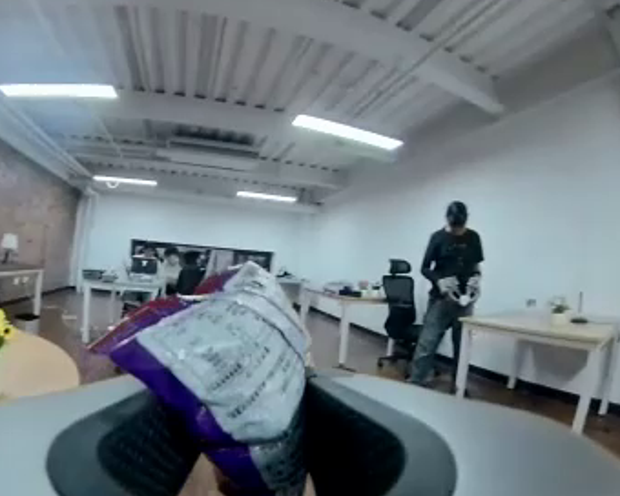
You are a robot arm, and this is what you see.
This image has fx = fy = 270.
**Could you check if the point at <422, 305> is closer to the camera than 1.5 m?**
nope

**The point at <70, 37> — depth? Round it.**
About 1.6 m from the camera.

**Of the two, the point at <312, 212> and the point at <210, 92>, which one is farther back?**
Farther: the point at <312, 212>

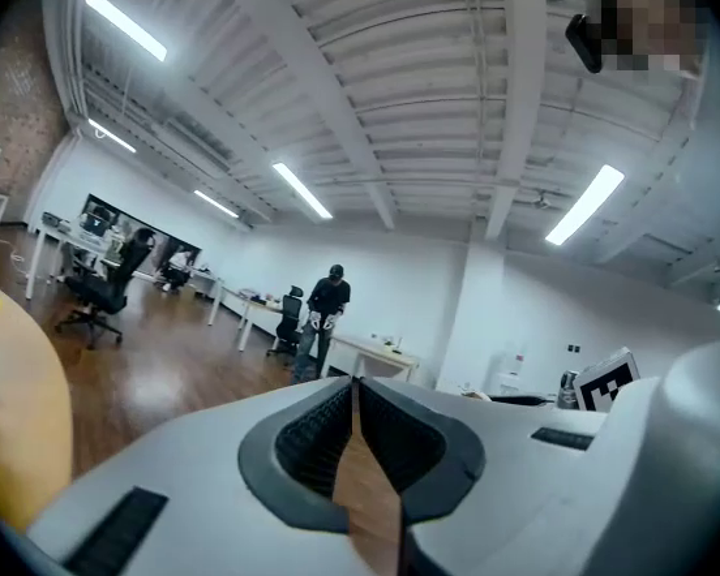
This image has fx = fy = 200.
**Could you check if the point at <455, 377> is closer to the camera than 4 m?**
yep

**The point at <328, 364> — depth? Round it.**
About 2.4 m from the camera.

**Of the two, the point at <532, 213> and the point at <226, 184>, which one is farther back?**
Farther: the point at <226, 184>

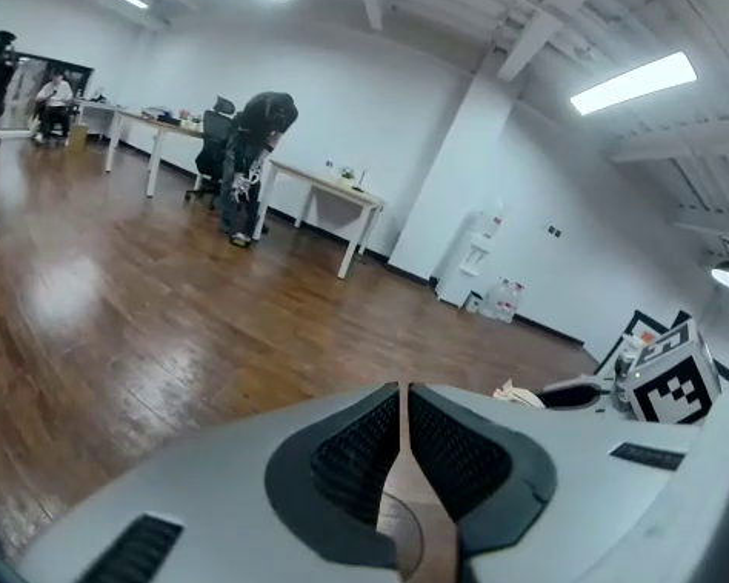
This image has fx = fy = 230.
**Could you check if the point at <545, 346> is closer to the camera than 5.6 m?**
yep

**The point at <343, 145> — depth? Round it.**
About 2.6 m from the camera.

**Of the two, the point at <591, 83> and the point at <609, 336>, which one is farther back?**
Farther: the point at <609, 336>

